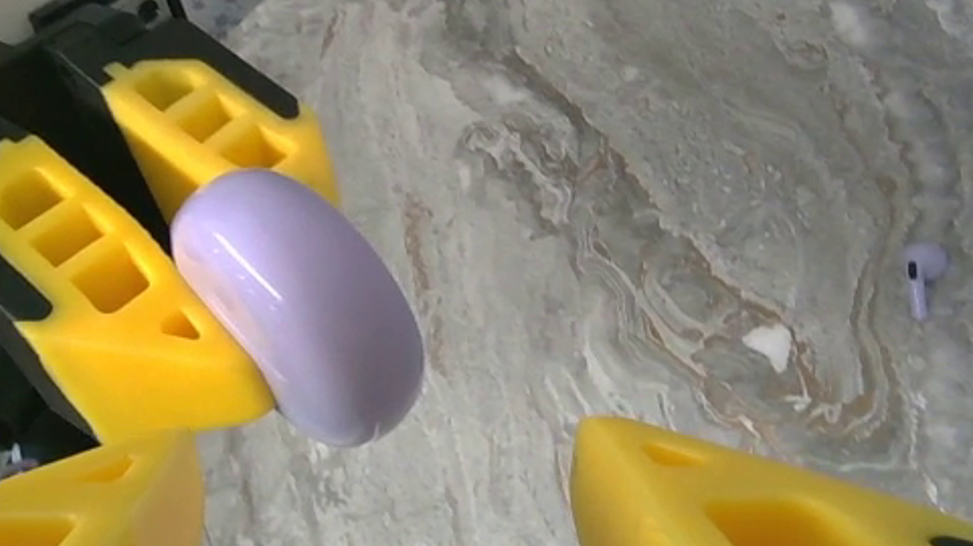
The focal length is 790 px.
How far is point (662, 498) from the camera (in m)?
0.070
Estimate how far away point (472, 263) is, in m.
0.454
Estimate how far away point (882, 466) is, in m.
0.303
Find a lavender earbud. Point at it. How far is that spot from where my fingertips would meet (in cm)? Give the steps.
Where the fingertips would meet: at (386, 458), depth ~ 9.4 cm
Lavender earbud: at (925, 259), depth ~ 32.8 cm
Ahead = object depth - fingertip depth = 32.8 - 9.4 = 23.4 cm
Right of the fingertips ~ 22.9 cm
Down from the fingertips ~ 0.7 cm
Distance = sqrt(ahead**2 + right**2 + down**2) = sqrt(23.4**2 + 22.9**2 + 0.7**2) = 32.7 cm
